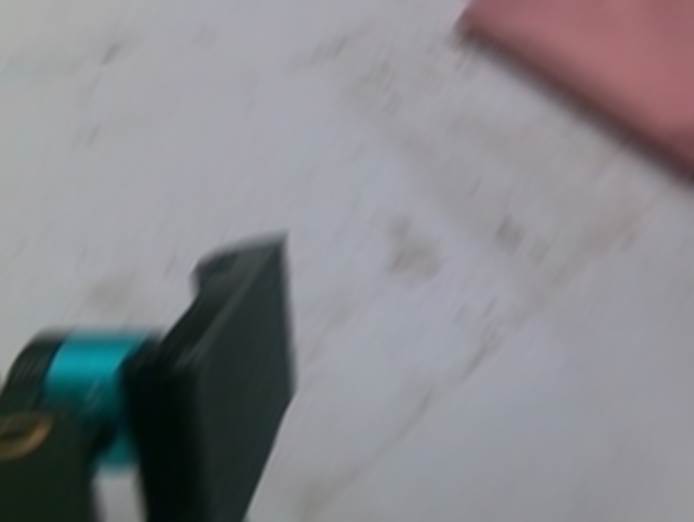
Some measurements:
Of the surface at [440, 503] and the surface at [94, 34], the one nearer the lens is the surface at [440, 503].
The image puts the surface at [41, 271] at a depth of 17.7 centimeters.
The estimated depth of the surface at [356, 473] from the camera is 14.9 centimeters.
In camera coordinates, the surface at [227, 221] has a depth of 19.6 centimeters.
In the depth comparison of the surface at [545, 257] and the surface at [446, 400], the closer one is the surface at [446, 400].
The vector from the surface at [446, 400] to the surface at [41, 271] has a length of 9.9 centimeters.
